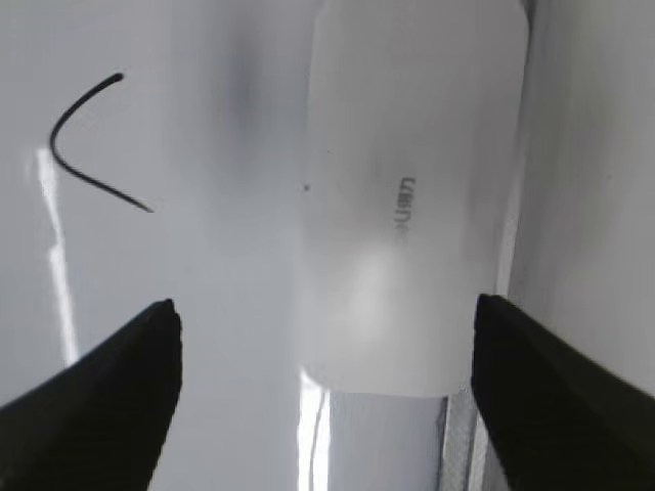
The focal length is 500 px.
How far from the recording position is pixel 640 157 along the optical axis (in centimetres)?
17.0

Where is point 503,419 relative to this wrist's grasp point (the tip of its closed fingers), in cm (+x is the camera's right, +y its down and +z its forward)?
(3.7, 1.5, -1.6)

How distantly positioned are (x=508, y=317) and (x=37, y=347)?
0.615 feet

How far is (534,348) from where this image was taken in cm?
9.4

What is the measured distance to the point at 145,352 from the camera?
0.097 m

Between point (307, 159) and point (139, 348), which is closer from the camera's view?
point (139, 348)

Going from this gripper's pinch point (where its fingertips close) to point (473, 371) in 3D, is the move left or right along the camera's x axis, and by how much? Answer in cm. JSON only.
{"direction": "right", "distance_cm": 3.6}

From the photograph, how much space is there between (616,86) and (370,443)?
15.8 centimetres

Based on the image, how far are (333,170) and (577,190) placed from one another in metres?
0.085

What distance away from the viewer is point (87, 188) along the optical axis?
0.622 ft

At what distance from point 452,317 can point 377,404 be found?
5.1 centimetres

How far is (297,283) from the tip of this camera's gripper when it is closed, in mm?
65

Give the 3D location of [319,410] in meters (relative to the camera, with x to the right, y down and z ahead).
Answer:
(-0.004, 0.074, 0.202)

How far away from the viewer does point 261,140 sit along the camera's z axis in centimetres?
18.0

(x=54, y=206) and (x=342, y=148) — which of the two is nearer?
(x=342, y=148)

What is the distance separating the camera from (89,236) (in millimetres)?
194

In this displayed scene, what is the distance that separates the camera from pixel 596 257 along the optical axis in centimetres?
17.8

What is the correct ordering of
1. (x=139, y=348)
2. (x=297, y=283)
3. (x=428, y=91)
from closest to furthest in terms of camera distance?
1. (x=139, y=348)
2. (x=428, y=91)
3. (x=297, y=283)

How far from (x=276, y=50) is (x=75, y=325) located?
0.438 feet

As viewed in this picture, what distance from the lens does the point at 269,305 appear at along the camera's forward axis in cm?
19.3

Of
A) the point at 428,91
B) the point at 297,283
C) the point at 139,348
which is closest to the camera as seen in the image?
the point at 139,348

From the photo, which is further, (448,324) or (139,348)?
(448,324)

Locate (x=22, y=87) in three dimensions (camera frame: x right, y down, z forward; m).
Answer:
(-0.111, -0.050, 0.183)

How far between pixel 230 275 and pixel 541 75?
130 millimetres

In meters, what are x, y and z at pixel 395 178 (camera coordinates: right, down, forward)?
(0.021, -0.016, 0.164)

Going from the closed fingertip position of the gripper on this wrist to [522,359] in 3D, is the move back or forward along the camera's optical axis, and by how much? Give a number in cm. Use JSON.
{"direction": "back", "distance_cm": 2.6}

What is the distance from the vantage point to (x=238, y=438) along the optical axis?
20.7cm
